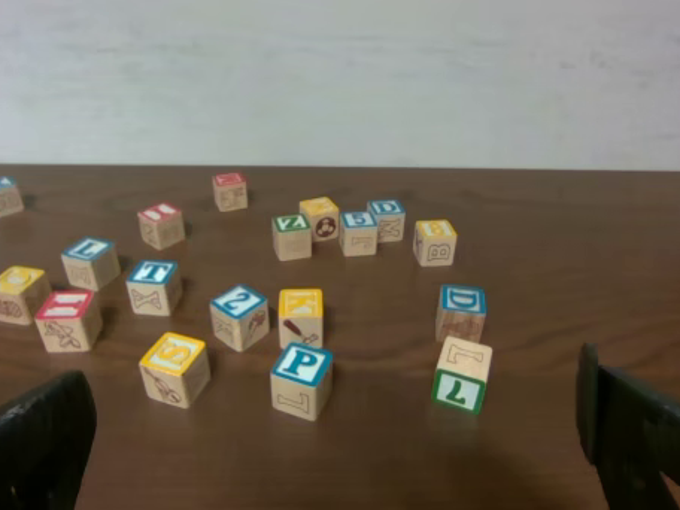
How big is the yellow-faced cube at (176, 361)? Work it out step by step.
Actual size ≈ 4.2 cm
Edge pixels: (165, 403), (184, 335)
Size in pixels = √((184 - 165)² + (403 - 335)²) = 71 px
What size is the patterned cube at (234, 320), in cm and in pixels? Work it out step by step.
Actual size ≈ 4.5 cm
Edge pixels: (215, 334), (265, 299)
Size in pixels = √((265 - 215)² + (334 - 299)²) = 61 px
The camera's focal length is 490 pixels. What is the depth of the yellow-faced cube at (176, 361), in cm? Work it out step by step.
Distance = focal length · actual size / size in pixels = 490 · 4.2 / 71 = 29.0 cm
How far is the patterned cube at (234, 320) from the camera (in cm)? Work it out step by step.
Distance = focal length · actual size / size in pixels = 490 · 4.5 / 61 = 36.1 cm
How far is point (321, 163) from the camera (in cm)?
62.9
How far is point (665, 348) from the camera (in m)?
0.36
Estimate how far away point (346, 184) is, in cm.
58.5
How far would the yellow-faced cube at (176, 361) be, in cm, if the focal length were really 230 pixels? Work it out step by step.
Distance = focal length · actual size / size in pixels = 230 · 4.2 / 71 = 13.6 cm
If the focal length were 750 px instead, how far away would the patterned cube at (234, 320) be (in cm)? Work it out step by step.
Distance = focal length · actual size / size in pixels = 750 · 4.5 / 61 = 55.3 cm
